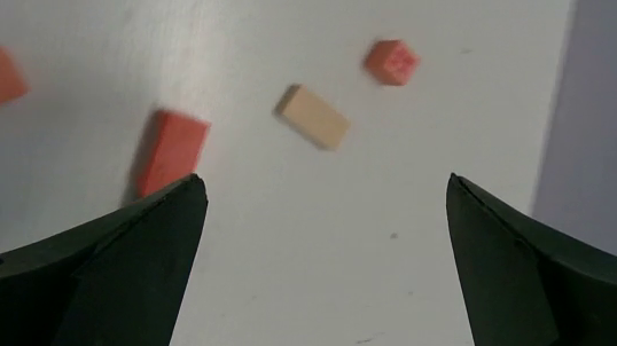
1. Which is horizontally closer to the image's right edge, the orange cube at pixel x=1, y=83 or the brown-orange cube at pixel x=391, y=62?
the brown-orange cube
2. Moving the orange cube at pixel x=1, y=83 and the brown-orange cube at pixel x=391, y=62 only sideways so that one eclipses the other as seen from the camera, which gets eclipsed, the brown-orange cube at pixel x=391, y=62 or the orange cube at pixel x=1, y=83?
the brown-orange cube
3. Counting items across the picture from one side, which side, right or left, should you count from for the brown-orange cube at pixel x=391, y=62 to be counted after the orange cube at pixel x=1, y=83?
left
4. Moving at the same steady speed straight from the camera, which could the gripper reach last, the orange cube at pixel x=1, y=83 or the brown-orange cube at pixel x=391, y=62?
the brown-orange cube
